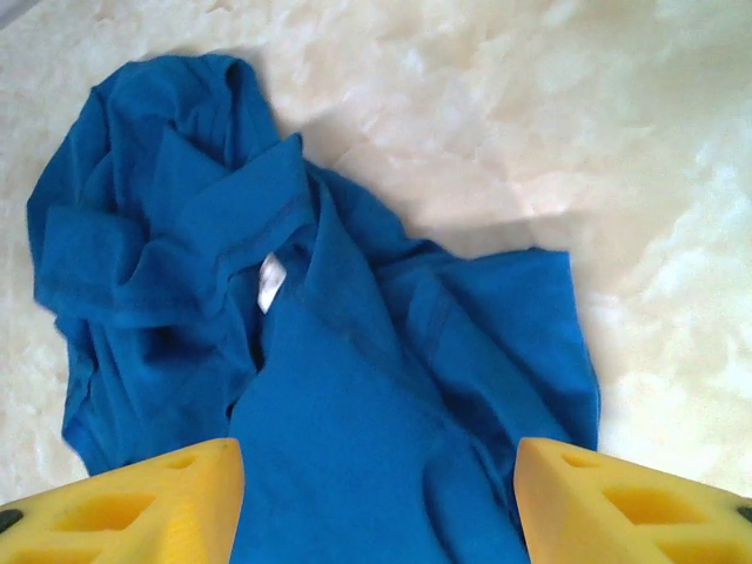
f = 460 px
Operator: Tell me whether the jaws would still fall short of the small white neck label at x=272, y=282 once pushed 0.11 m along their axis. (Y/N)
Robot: Y
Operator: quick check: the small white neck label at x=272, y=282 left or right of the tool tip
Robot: Looks like left.
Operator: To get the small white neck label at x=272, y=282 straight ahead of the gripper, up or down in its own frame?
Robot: It's down.
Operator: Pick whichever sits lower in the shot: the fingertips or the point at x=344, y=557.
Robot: In the shot, the point at x=344, y=557 appears lower than the fingertips.
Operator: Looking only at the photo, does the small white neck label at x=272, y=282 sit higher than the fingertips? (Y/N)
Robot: Y.
